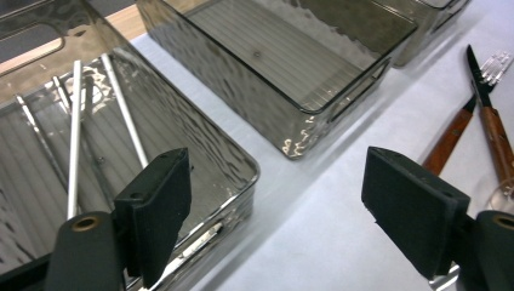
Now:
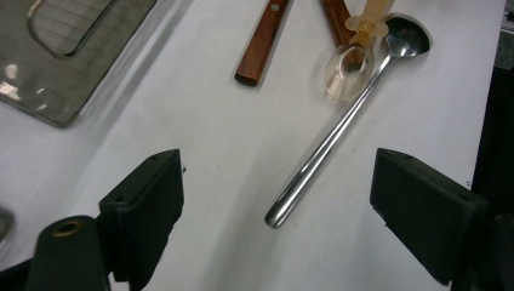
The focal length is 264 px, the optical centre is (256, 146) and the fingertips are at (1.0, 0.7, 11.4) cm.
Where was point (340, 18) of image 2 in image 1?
[507, 157]
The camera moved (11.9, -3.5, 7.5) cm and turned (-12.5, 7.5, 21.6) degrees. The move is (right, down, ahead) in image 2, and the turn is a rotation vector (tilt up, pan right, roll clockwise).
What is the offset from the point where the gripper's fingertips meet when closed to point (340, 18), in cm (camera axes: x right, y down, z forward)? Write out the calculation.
Match in image 1: (507, 157)
Lens distortion: small
Corrected for the turn = (507, 157) rotated by (12.5, -7.5, -21.6) degrees = (436, 19)
Parallax in x = 436 - 340 = 96 px
Pixels from centre = 436 - 256 = 180 px
Depth = (focal length * move right - pixels from centre * move ahead) / parallax = (264 * 11.9 - 180 * 7.5) / 96 = (3141.6 - 1350) / 96 = 1791.6 / 96 = 18.7 cm
Right of the camera = (x - centre x) * depth / focal length = (340 - 256) * 18.7 / 264 = 6.0 cm
Down from the camera = (y - centre y) * depth / focal length = (18 - 146) * 18.7 / 264 = -9.1 cm
From the fingertips = (right, down, depth) - fingertips = (6.0, -9.1, 18.7) - (1.0, 0.7, 11.4) = (5.0, -9.8, 7.3) cm
Between the fingers? no
